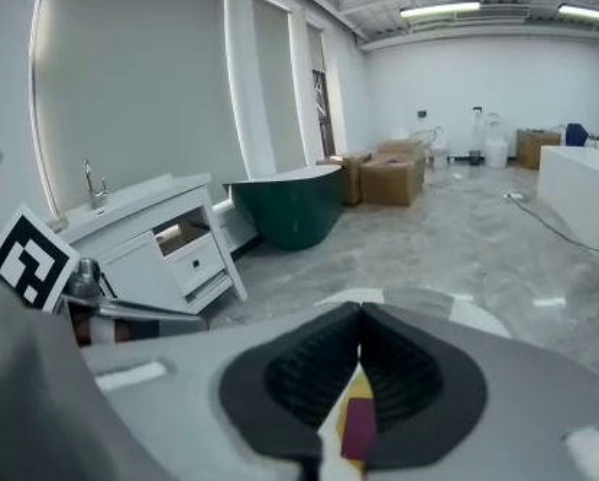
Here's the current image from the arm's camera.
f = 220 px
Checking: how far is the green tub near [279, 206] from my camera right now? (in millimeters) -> The green tub near [279, 206] sits 1409 mm from the camera.
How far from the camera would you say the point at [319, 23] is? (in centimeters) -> The z-distance from the camera to the point at [319, 23] is 209 cm.
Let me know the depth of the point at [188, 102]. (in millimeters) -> The camera sees the point at [188, 102] at a depth of 1382 mm.
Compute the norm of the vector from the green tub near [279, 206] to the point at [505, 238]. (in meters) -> The green tub near [279, 206] and the point at [505, 238] sit about 1.57 m from each other.
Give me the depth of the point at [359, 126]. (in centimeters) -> The point at [359, 126] sits 319 cm from the camera.
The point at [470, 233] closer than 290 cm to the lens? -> yes
